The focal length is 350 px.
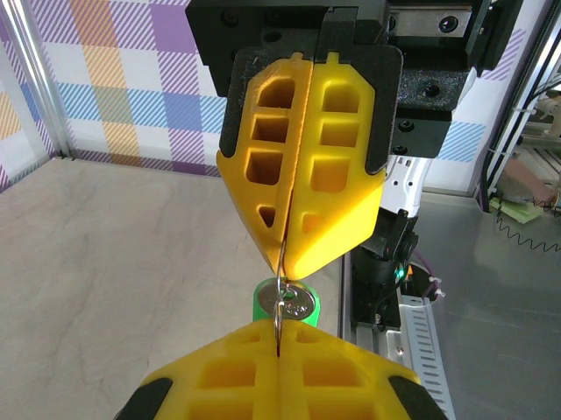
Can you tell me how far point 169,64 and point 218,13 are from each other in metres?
0.705

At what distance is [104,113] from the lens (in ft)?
2.764

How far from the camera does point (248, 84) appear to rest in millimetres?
109

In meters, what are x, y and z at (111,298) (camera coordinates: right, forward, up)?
(-0.245, 0.512, -0.131)

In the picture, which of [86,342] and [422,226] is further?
[422,226]

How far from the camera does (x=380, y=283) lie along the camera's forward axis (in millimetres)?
520

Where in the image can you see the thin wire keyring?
(279, 302)

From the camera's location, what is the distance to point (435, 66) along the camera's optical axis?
4.90 inches

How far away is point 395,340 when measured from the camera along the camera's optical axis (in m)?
0.476

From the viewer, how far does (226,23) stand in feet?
0.413

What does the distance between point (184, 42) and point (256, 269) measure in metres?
0.497

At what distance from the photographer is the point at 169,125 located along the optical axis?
0.832m

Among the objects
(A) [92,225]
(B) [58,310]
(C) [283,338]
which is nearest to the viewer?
(C) [283,338]

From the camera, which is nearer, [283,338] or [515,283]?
[283,338]

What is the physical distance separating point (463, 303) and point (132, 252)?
1.795ft

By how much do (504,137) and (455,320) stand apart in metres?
0.401

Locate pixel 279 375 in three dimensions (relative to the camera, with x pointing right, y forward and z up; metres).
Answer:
(0.001, 0.064, -0.031)

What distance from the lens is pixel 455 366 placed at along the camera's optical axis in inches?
17.64
